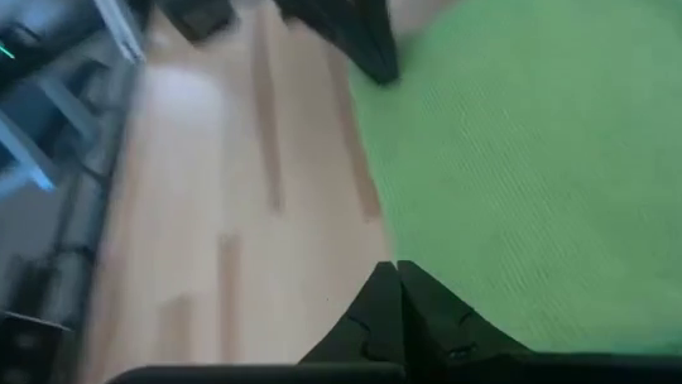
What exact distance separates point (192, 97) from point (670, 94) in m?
0.297

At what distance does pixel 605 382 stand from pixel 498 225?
14.0 centimetres

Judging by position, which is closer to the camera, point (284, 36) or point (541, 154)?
point (541, 154)

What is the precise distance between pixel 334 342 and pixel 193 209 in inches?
8.32

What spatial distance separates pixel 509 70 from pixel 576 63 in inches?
1.17

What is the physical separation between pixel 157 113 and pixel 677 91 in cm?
33.2

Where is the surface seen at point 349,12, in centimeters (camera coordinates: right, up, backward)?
(0.4, 9.3, -21.5)

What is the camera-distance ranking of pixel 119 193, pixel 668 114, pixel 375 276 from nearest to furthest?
pixel 375 276 → pixel 668 114 → pixel 119 193

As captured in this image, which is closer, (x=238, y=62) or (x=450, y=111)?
(x=450, y=111)

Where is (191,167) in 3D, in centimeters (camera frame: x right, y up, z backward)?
(-10.0, 1.6, -27.6)

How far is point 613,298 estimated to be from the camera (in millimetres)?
136

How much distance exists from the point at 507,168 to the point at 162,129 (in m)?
0.255

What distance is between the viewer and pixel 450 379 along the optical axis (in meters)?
0.060

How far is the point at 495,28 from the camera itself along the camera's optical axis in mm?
224

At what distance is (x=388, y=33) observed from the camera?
221 millimetres

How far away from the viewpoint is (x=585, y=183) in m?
0.160

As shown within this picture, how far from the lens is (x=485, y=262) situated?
161 mm

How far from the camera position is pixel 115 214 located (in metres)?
0.286

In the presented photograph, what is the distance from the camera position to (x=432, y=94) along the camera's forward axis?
219 millimetres

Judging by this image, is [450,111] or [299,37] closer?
[450,111]

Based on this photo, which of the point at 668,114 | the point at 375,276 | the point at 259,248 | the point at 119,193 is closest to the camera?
the point at 375,276

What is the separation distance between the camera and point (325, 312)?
0.589ft

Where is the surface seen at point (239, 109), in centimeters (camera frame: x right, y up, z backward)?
(-7.0, 5.7, -28.7)
